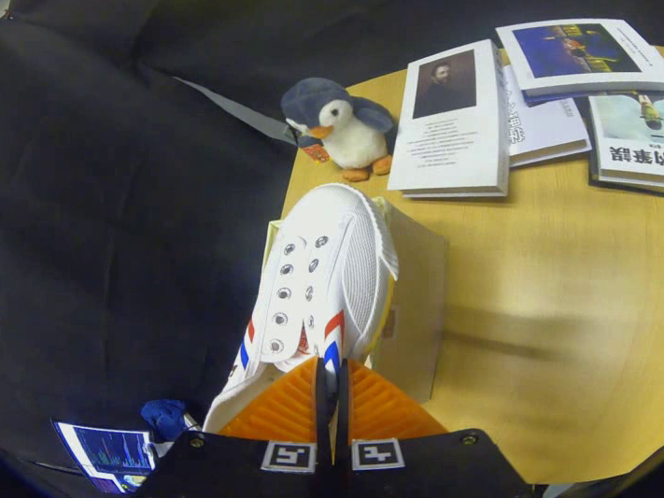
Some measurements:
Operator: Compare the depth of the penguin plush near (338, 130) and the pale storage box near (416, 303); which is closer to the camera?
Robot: Going with the pale storage box.
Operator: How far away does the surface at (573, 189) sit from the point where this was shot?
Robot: 298 mm, roughly.
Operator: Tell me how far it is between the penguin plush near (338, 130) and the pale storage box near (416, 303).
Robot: The distance is about 300 mm.
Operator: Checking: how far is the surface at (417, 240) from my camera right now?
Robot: Somewhere near 333 mm.
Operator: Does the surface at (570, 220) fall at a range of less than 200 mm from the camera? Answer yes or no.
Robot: No.
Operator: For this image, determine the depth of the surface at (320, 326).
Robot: That's 141 mm.
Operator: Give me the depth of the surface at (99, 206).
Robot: Roughly 693 mm from the viewpoint.
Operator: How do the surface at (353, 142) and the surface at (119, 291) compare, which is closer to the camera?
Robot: Closer: the surface at (353, 142)
